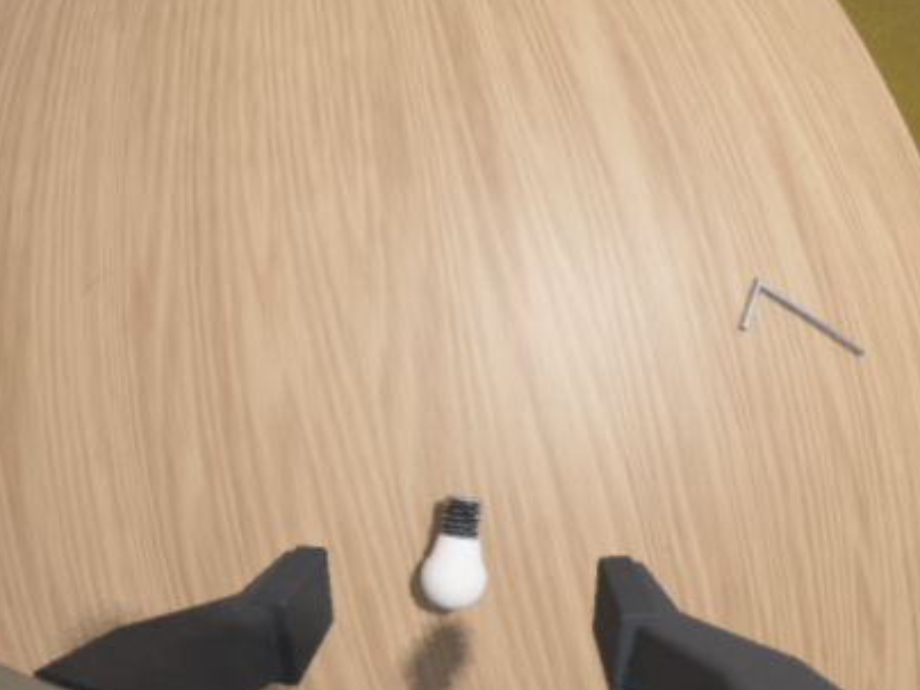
Query: Measure the sideways offset of the bulb seen at (x=456, y=556) from the jaws. [centimeters] Format: JSON Positive means left.
Result: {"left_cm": 0.7}
Query: how much to move the arm left or right and up or down so it lines up with the hex key seen at (x=793, y=306)
[centimeters] Format: JSON Use signs: + is left and down.
Result: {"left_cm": -13.8, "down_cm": -6.4}
Query: Please report the distance between the fingertips and the spot at (x=365, y=417). [centimeters] Format: JSON
Result: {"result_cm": 10.4}
Query: how much to nudge the hand left or right for the spot at (x=918, y=413)
[centimeters] Format: JSON Use signs: + is left.
Result: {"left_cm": -22.0}
Query: hmm, the spot at (x=21, y=247)... left of my hand or right? Format: JSON
Result: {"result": "left"}
